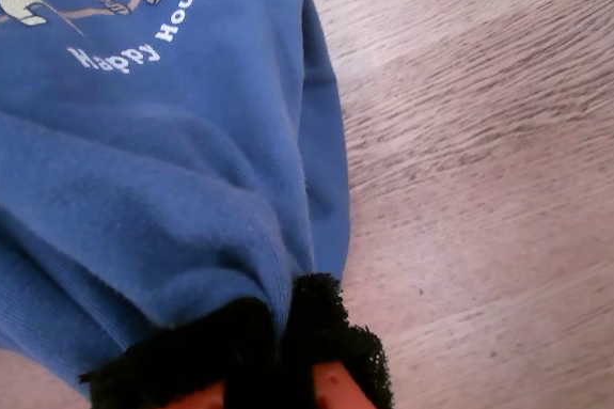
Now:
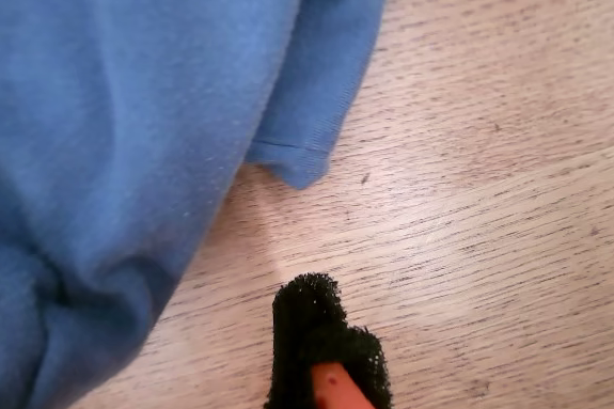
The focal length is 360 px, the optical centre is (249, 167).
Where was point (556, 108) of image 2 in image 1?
[386, 133]
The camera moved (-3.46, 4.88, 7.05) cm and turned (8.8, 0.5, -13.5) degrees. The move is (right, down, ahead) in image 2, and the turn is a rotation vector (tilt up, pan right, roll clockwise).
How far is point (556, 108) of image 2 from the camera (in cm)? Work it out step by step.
In image 1: (386, 133)
Lens distortion: small
Without the rotation = (386, 133) rotated by (-8.8, -0.5, 13.5) degrees = (381, 221)
Shift in x = 381 - 556 = -175 px
Pixels from centre = 381 - 249 = 132 px
Depth = (focal length * move right - pixels from centre * move ahead) / shift = (360 * (-3.46) - 132 * 7.05) / (-175) = (-1245.6 - 930.6) / (-175) = -2176.2 / (-175) = 12.4 cm
